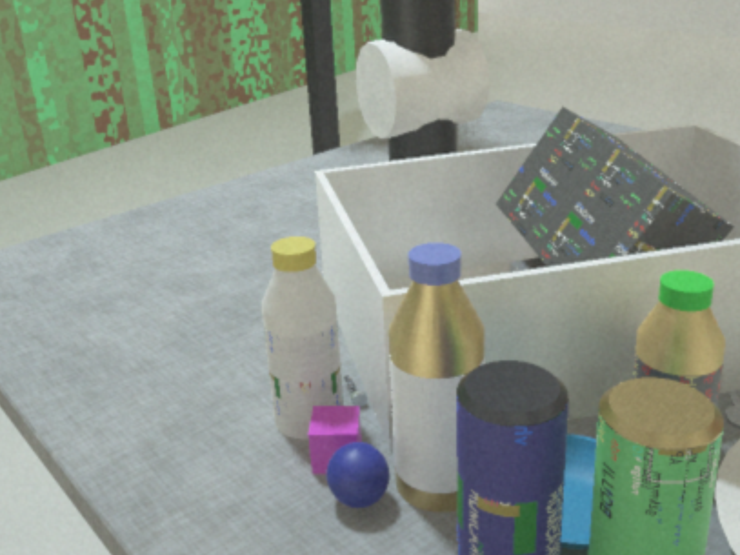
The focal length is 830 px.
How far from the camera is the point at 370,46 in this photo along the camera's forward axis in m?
0.85

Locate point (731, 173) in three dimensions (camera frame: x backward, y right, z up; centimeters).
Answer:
(-77.4, 33.0, 9.5)

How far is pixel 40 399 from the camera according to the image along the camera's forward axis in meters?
0.66

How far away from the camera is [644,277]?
56.5 cm

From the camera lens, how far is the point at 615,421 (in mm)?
380

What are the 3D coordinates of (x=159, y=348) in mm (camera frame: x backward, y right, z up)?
(-719, -184, -62)

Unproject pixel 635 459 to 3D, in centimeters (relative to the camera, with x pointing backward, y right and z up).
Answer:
(-37.5, 11.6, -8.0)

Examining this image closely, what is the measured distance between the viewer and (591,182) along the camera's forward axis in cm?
64.2

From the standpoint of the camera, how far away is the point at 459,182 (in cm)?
78.6

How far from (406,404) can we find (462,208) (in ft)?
1.11

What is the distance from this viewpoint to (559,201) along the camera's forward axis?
0.67 metres

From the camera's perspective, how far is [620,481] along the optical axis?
15.15 inches

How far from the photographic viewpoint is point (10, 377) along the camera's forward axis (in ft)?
2.25
